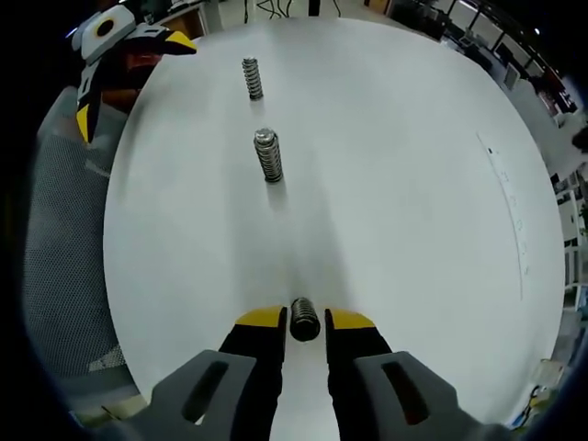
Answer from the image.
Estimate the true distance between the point at 225,82 and the point at 253,235.
Around 21.7 centimeters, point to point.

What's the depth to the point at 253,235?
Somewhere near 15.1 centimeters.

Quick one: depth of the point at 168,172?
Close to 16.4 centimeters.

What depth does the camera see the point at 247,299 at?
About 14.0 centimeters.

At what distance from the camera does the point at 219,217 appear?
It's about 15.4 centimeters away.

